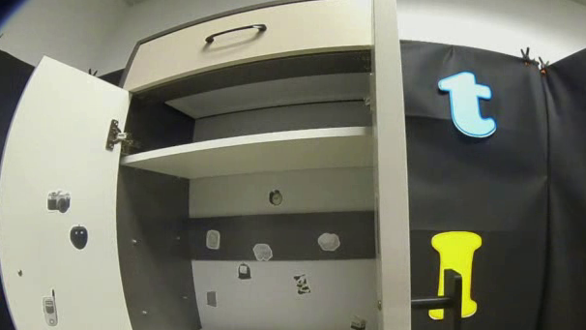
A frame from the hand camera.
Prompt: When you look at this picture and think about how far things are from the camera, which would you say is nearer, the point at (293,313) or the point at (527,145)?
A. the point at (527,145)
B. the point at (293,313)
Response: B

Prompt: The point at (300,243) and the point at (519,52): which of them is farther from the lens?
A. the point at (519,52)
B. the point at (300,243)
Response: A

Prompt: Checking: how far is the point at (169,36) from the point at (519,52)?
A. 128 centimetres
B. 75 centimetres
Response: A

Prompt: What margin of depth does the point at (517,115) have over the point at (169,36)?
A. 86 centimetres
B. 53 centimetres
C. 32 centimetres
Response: C

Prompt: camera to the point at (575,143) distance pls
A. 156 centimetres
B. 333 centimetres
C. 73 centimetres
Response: C

